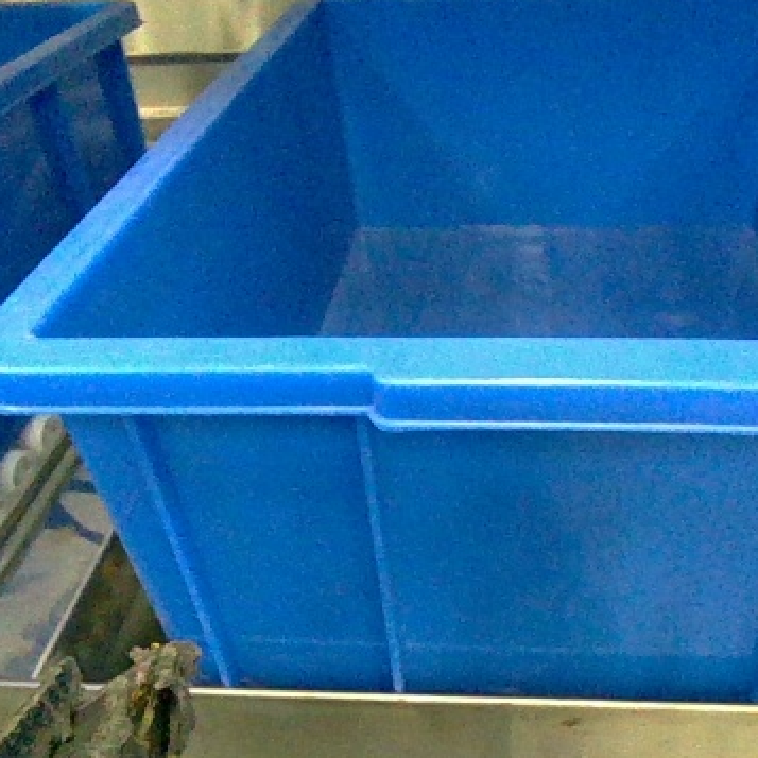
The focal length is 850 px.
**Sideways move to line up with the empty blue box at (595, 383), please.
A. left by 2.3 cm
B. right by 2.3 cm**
B. right by 2.3 cm

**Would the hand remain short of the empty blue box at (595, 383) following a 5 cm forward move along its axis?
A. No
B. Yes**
B. Yes

